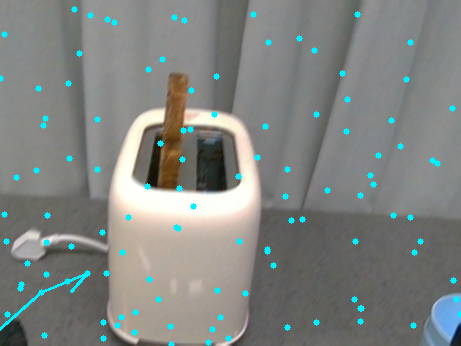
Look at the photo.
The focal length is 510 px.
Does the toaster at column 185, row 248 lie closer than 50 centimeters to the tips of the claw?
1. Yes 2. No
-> 1. Yes
